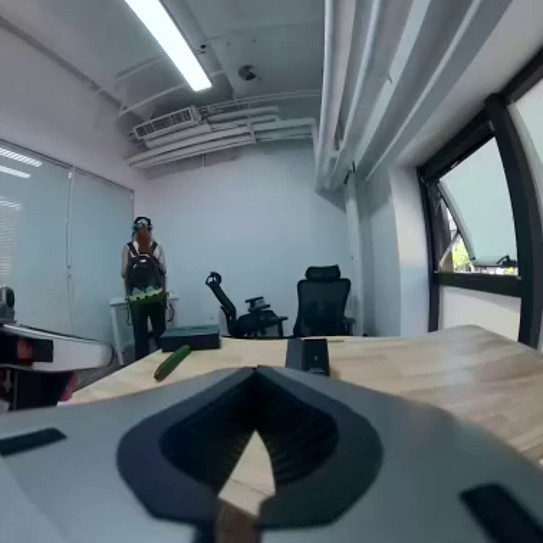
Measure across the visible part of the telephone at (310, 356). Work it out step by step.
Physical size ≈ 11.2 cm
Edge pixels: (286, 356), (328, 356)
Apparent size = 328 - 286 = 42 px
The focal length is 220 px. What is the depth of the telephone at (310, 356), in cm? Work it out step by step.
Distance = focal length · physical size / apparent size = 220 · 11.2 / 42 = 58.7 cm
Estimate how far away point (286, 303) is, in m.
2.683
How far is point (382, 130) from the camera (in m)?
1.319
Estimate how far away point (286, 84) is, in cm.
221.6
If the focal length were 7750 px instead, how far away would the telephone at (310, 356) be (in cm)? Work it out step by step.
Distance = focal length · physical size / apparent size = 7750 · 11.2 / 42 = 2066.7 cm
